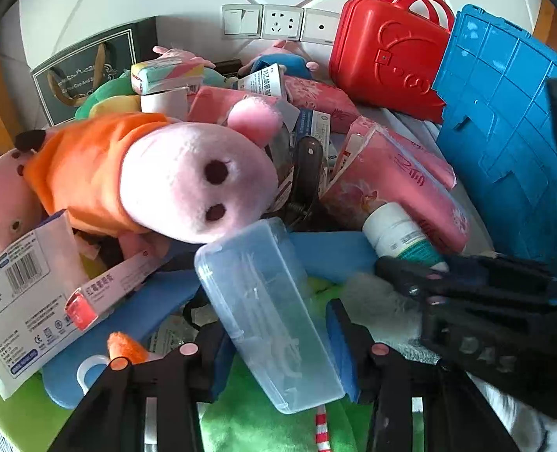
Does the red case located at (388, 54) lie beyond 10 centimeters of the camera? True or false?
true
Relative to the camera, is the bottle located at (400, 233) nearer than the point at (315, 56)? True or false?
true
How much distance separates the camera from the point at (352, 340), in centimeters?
7.6
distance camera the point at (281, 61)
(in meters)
0.313
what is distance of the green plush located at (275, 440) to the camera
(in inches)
3.4
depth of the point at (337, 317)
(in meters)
0.092
